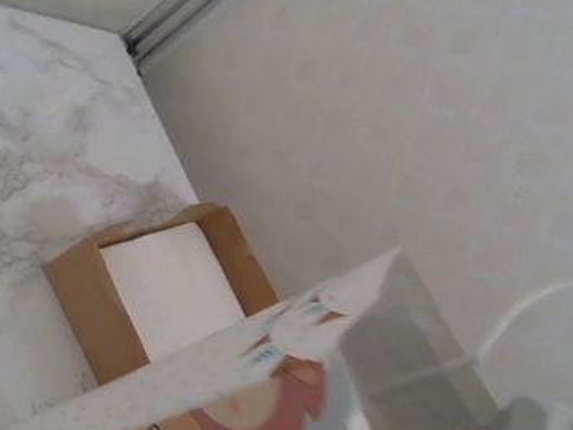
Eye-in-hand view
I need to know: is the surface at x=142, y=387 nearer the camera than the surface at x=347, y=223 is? yes
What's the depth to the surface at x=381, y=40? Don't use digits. twenty-eight inches
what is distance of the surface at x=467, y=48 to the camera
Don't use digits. twenty-six inches
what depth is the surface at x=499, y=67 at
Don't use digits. twenty-six inches
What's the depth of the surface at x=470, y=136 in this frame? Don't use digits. twenty-six inches
